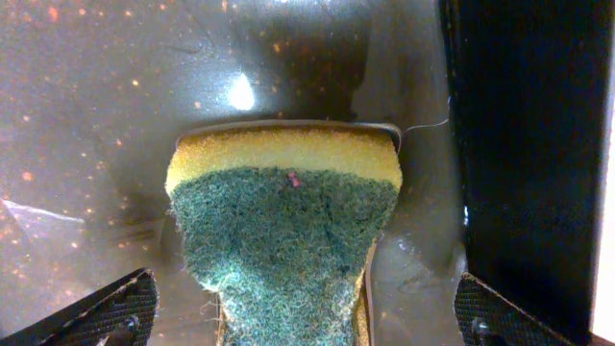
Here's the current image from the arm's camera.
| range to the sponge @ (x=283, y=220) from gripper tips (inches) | 1.2 |
